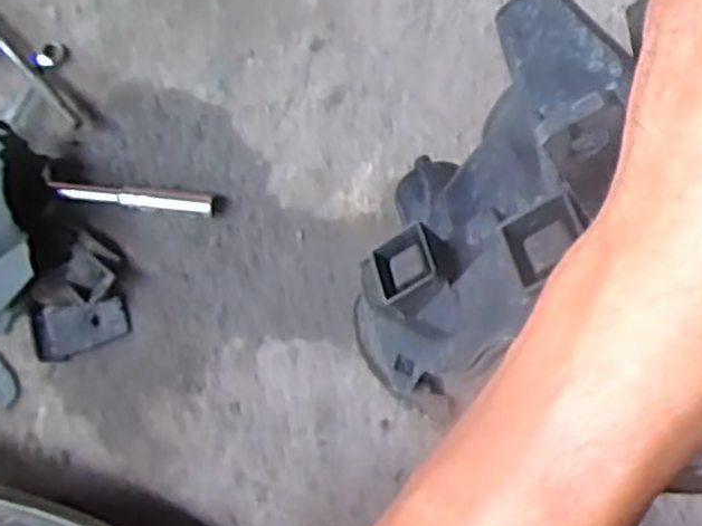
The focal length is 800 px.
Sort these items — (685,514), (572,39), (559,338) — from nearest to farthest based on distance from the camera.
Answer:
(559,338) < (572,39) < (685,514)

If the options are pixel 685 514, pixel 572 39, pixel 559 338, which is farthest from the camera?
pixel 685 514

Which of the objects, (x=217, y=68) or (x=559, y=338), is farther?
(x=217, y=68)

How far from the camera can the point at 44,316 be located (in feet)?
1.88

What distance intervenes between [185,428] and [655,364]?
463 millimetres

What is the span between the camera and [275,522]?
1.874ft

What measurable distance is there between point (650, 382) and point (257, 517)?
456 millimetres

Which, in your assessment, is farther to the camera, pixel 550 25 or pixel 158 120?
pixel 158 120

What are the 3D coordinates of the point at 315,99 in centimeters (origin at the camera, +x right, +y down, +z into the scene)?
(-2.5, -11.7, 56.7)

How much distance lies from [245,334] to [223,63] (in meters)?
0.20

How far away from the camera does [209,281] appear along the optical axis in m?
0.58

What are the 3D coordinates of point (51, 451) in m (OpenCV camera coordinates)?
(-0.210, 0.132, 0.579)

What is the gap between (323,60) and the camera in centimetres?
56.6

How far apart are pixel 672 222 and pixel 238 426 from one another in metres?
0.45

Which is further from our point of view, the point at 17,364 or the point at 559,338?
the point at 17,364

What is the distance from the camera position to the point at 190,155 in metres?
0.58

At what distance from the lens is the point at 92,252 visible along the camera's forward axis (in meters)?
0.57

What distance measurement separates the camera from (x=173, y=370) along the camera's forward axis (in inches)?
22.65

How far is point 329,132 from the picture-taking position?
1.857 feet

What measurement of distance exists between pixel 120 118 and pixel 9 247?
12.0 cm

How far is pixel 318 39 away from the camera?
0.56 meters

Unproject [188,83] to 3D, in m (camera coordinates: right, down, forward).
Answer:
(-0.117, -0.130, 0.575)

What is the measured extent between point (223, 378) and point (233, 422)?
0.03 m
